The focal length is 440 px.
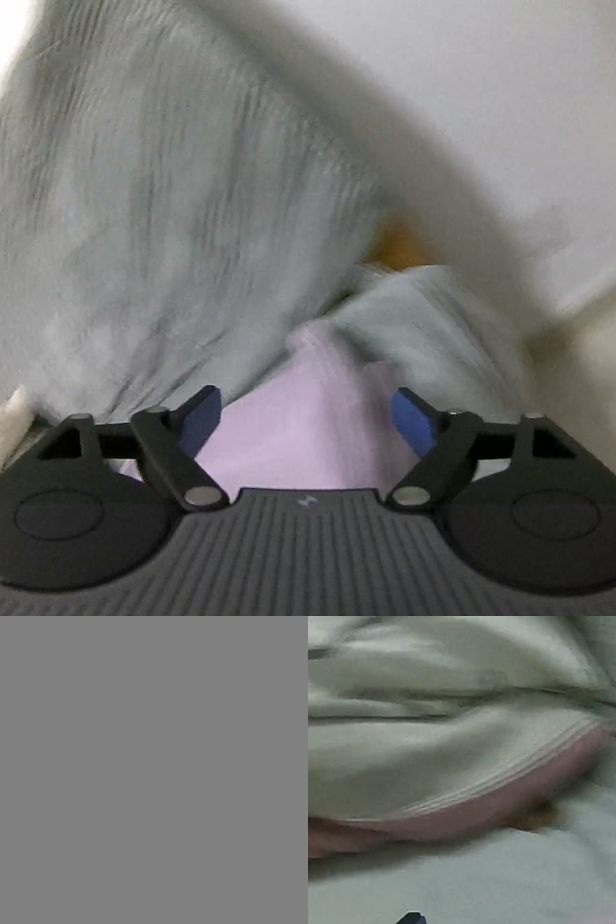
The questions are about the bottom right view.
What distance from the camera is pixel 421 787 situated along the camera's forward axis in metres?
0.337

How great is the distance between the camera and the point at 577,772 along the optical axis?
393 mm

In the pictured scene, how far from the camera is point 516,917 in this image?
0.865ft

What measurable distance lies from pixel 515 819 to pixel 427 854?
0.262 ft

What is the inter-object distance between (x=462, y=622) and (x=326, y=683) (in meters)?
0.124

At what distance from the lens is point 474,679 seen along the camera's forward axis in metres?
0.367

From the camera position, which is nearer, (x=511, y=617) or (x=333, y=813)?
(x=333, y=813)

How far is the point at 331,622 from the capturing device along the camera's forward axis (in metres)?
0.303

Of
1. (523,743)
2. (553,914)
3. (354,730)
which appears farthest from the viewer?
(523,743)

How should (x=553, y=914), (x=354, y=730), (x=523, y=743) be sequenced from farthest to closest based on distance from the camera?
(x=523, y=743) > (x=354, y=730) > (x=553, y=914)

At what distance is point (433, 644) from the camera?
344 millimetres

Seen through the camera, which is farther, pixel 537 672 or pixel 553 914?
pixel 537 672

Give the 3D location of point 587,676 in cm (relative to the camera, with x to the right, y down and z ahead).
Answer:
(11.7, -9.1, 40.3)

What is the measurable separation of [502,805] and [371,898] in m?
0.131

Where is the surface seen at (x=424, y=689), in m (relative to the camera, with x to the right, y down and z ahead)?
(-0.030, -0.064, 0.346)

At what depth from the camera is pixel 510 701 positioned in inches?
14.89

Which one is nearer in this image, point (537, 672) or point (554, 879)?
point (554, 879)

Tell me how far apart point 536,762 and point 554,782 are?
0.085 feet

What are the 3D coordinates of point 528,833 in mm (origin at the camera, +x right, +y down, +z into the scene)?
(52, 49, 339)

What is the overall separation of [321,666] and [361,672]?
0.032 meters

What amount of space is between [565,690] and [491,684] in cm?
8.3

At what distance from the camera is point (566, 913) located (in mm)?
262

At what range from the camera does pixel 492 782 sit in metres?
0.353
